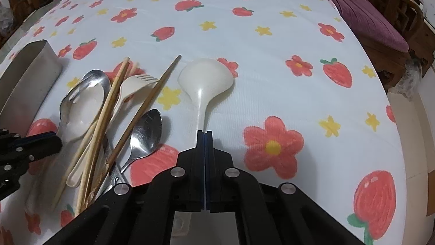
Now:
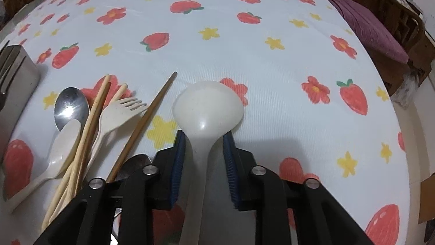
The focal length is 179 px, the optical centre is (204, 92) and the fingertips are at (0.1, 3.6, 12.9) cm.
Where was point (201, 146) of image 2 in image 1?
[200, 102]
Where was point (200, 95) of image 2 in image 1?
[198, 68]
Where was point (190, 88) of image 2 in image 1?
[190, 64]
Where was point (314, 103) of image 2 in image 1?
[297, 76]
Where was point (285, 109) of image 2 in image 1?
[270, 80]
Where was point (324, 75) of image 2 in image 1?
[308, 54]
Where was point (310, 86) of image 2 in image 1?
[293, 62]
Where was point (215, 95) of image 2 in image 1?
[210, 69]
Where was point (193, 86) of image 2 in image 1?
[193, 62]
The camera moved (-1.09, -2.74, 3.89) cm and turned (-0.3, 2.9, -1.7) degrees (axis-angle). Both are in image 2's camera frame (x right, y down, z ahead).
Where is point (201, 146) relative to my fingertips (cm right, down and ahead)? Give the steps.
Match in image 1: (200, 102)
Lens distortion: small
Corrected for the turn = (200, 102) rotated by (0.3, -2.9, 1.7) degrees = (191, 101)
Parallax in y = 101 - 146 = -45 px
Pixels from centre = 101 - 92 = 9 px
Depth = (focal length × move down - pixels from centre × move ahead) / parallax = (179 × (-2.74) - 9 × 3.89) / (-45) = (-490.46 - 35.01) / (-45) = -525.47 / (-45) = 11.7 cm
Right of the camera = (x - centre x) × depth / focal length = (201 - 204) × 11.7 / 179 = -0.2 cm
Down from the camera = (y - centre y) × depth / focal length = (146 - 92) × 11.7 / 179 = 3.5 cm
From the fingertips = (right, down, depth) - fingertips = (-0.2, 3.5, 11.7) - (0.1, 3.6, 12.9) = (-0.3, -0.1, -1.2) cm
Between the fingers? yes
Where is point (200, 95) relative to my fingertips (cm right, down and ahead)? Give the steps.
Match in image 1: (198, 68)
Lens distortion: small
Corrected for the turn = (198, 68) rotated by (0.3, -2.9, 1.7) degrees = (190, 67)
Parallax in y = 67 - 95 = -28 px
Pixels from centre = 67 - 92 = -25 px
Depth = (focal length × move down - pixels from centre × move ahead) / parallax = (179 × (-2.74) - (-25) × 3.89) / (-28) = (-490.46 - (-97.25)) / (-28) = -393.21 / (-28) = 14.0 cm
Right of the camera = (x - centre x) × depth / focal length = (200 - 204) × 14.0 / 179 = -0.3 cm
Down from the camera = (y - centre y) × depth / focal length = (95 - 92) × 14.0 / 179 = 0.2 cm
From the fingertips = (right, down, depth) - fingertips = (-0.3, 0.2, 14.0) - (0.1, 3.6, 12.9) = (-0.4, -3.4, 1.1) cm
Between the fingers? no
